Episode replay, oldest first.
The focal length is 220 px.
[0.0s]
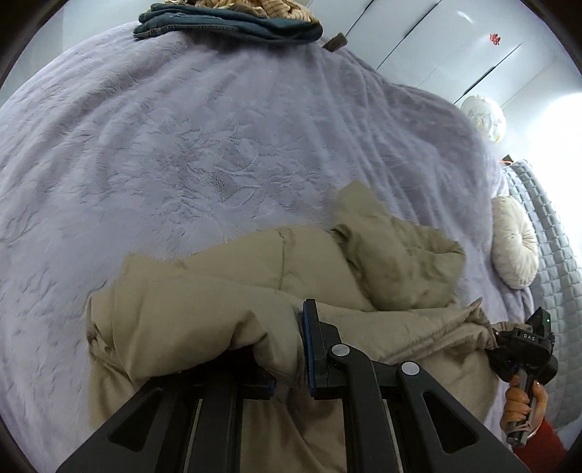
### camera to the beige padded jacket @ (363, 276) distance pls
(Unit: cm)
21.0

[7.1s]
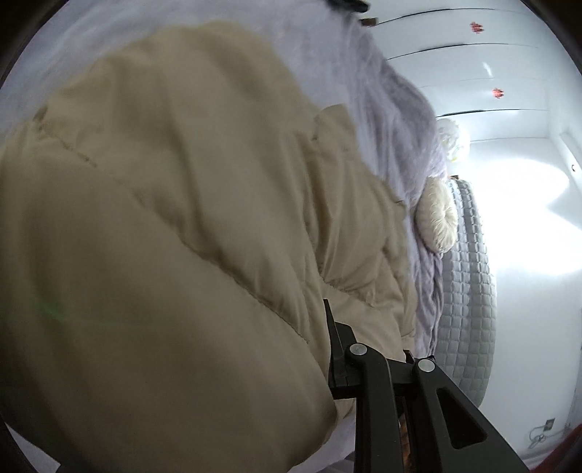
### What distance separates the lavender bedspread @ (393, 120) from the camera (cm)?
61.9

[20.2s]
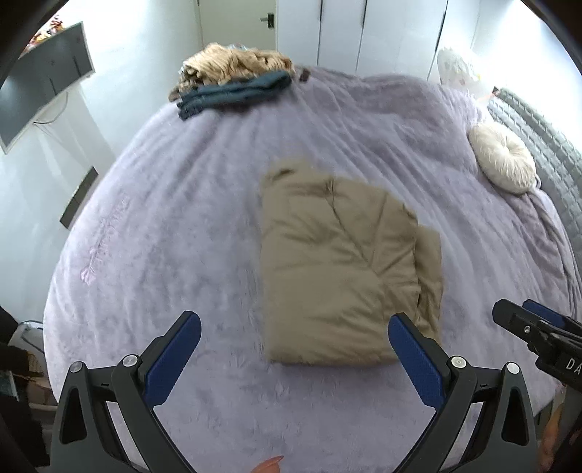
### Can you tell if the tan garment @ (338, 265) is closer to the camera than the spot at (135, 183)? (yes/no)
Yes.

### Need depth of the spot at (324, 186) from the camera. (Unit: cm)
36.4

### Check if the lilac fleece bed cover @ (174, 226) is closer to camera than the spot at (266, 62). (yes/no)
Yes.

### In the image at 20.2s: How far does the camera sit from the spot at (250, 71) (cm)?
79.1

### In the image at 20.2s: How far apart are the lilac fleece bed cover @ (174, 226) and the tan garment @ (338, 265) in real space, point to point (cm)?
36.4

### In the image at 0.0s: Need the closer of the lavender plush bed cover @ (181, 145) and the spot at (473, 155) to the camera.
lavender plush bed cover @ (181, 145)

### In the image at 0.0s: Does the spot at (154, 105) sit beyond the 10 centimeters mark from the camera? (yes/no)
Yes.

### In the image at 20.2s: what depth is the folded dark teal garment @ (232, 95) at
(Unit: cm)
66.3

